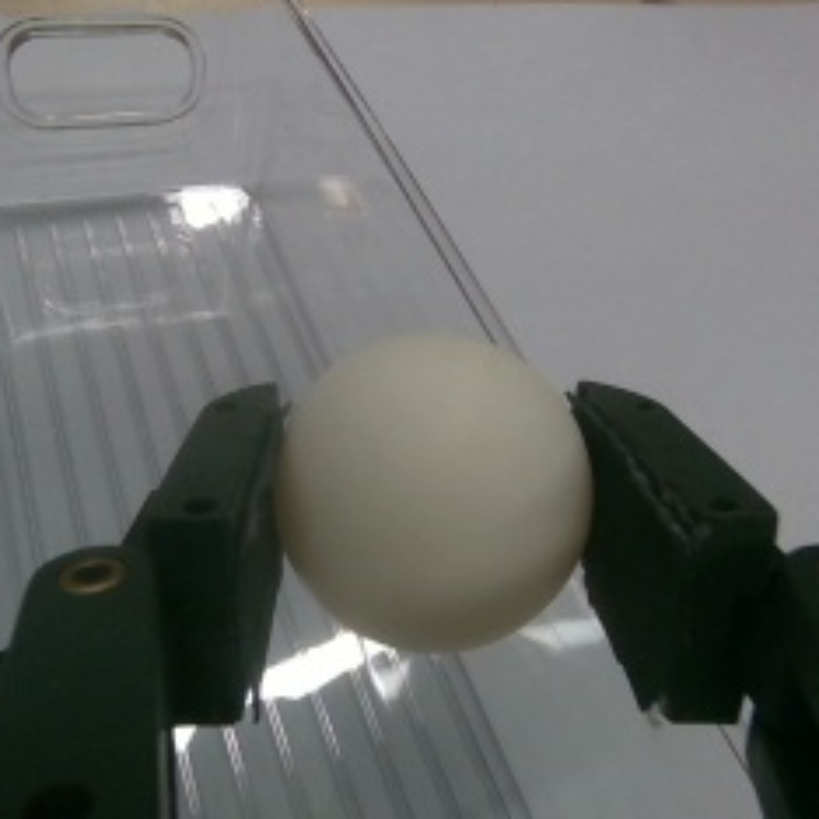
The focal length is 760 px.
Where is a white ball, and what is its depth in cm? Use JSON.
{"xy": [432, 467], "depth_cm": 6.9}
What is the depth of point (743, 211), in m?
0.318
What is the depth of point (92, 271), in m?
0.228
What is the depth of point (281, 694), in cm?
16.9
